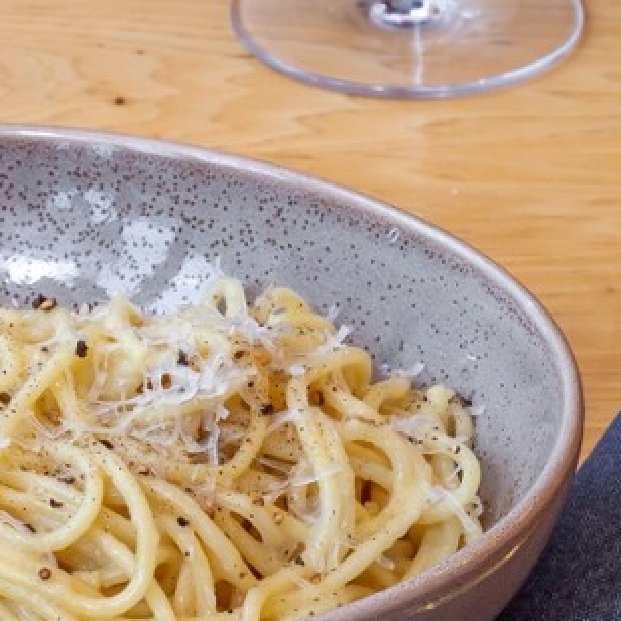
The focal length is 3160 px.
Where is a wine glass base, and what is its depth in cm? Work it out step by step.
Pixel: (410, 57)
Endpoints: (232, 17), (583, 21)
Size in pixels = sqrt((583 - 232)^2 + (21 - 17)^2) = 351 px
Actual size ≈ 8.9 cm
Depth = focal length * actual size / size in pixels = 3160 * 8.9 / 351 = 80.1 cm
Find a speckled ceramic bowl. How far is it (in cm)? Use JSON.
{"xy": [9, 238], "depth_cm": 65.1}
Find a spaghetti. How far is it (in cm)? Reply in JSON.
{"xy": [73, 478], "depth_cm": 56.5}
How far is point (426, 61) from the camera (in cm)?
78.5
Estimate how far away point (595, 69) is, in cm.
77.8
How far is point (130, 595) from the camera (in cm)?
54.2
